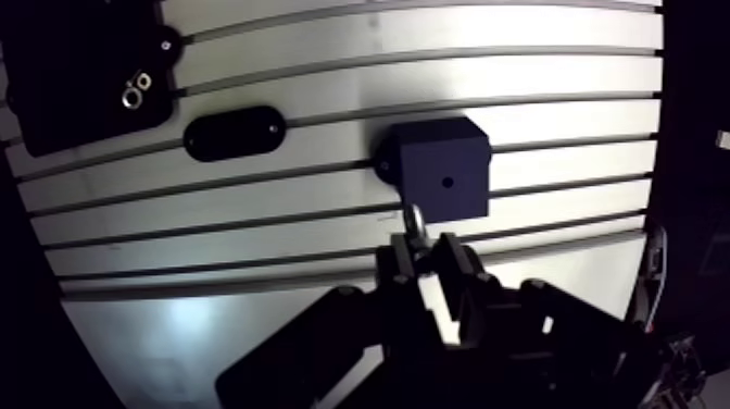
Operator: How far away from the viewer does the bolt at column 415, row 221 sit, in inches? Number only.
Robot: 7.7
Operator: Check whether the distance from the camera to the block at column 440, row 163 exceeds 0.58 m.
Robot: No
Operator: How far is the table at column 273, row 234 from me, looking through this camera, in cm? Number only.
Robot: 44.4
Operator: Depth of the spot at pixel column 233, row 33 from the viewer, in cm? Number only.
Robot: 35.9
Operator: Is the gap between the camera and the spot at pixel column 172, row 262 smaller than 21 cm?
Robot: No
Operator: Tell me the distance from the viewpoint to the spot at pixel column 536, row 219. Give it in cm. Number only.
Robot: 43.9
